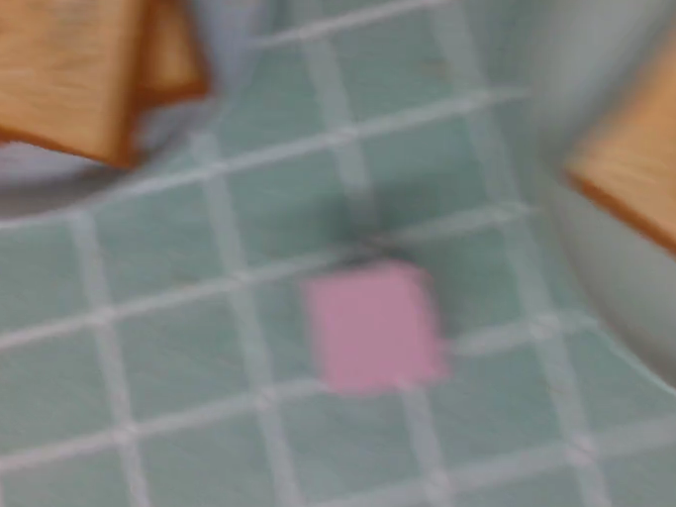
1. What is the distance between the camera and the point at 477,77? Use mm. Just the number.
306
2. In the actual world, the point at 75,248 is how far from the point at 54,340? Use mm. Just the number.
32
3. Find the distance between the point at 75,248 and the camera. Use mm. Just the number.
317
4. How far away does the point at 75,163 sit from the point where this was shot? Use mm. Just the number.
311
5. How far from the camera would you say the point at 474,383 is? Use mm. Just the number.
287
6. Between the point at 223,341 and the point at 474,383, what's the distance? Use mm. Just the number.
85
